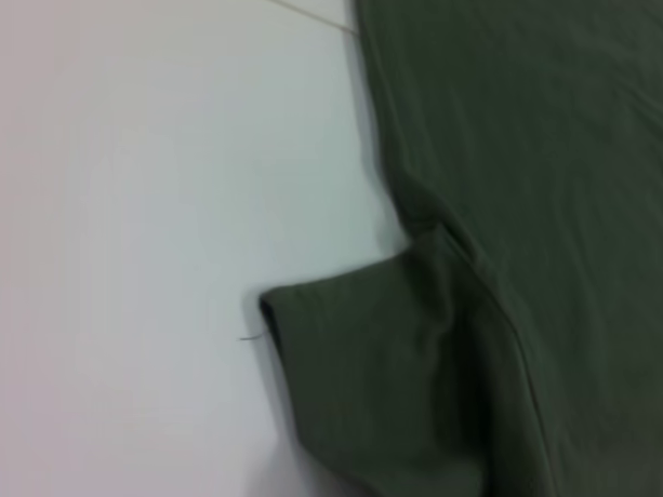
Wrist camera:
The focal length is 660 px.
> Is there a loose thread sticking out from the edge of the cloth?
Yes, there is.
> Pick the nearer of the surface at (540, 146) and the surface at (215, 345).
surface at (215, 345)
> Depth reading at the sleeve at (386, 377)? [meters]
0.239
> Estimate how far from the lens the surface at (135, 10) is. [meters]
0.266
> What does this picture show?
A dark green piece of fabric, which looks like a garment with a sleeve, lies on a plain white surface.
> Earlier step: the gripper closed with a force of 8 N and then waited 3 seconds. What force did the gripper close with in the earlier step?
8 N
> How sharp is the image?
It is soft and somewhat blurry.
